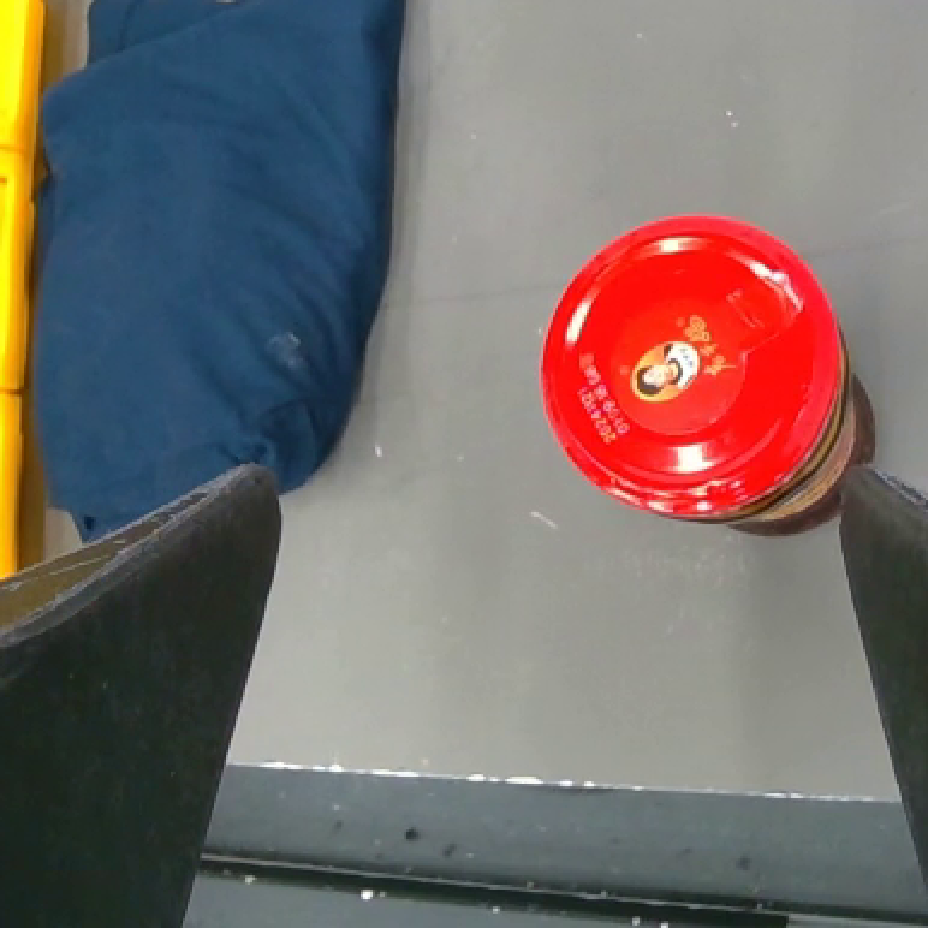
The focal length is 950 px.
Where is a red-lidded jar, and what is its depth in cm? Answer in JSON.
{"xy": [708, 400], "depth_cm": 19.7}
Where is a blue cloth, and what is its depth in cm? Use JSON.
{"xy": [222, 140], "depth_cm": 40.3}
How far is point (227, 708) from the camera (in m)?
0.13
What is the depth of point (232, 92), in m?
0.41
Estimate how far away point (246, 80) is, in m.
0.41
